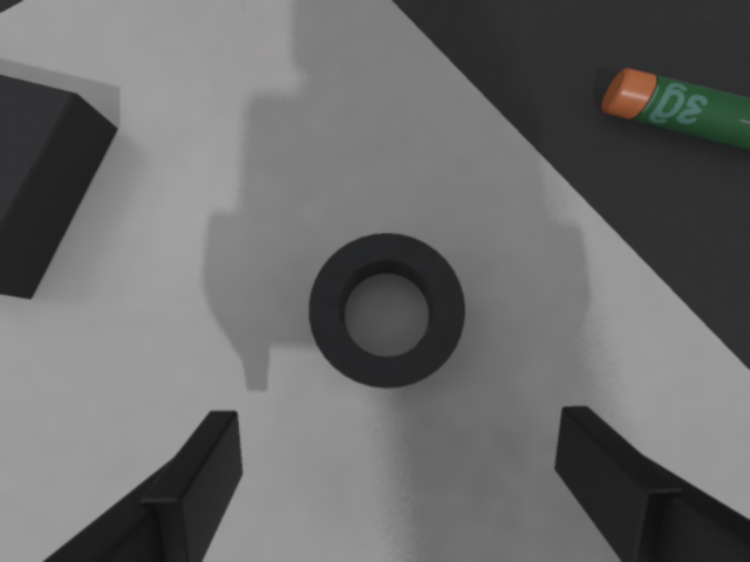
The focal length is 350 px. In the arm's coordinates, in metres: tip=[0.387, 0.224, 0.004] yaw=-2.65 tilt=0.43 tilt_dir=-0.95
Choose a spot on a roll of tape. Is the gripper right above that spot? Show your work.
Roll of tape: at (404, 265)
Spot straight below the gripper: (398, 425)
Gap right in the picture ≈ 0.003 m
Gap up in the picture ≈ 0.054 m
Picture right, in the arm's axes = (cos(yaw), sin(yaw)) = (cos(-2.65), sin(-2.65)) = (-0.882, -0.472)
Picture up, in the arm's axes = (-sin(yaw), cos(yaw)) = (0.472, -0.882)
Move = gap right · picture right + gap up · picture up = 0.003 · (-0.882, -0.472) + 0.054 · (0.472, -0.882) = (0.023, -0.049) m
Goal = tip + move = (0.387, 0.224) + (0.023, -0.049) = (0.410, 0.175) m
Distance to move = √(0.023² + (-0.049)²) = 0.054 m
Lined up (within 0.02 m)? 0.054 ≥ 0.02, so no
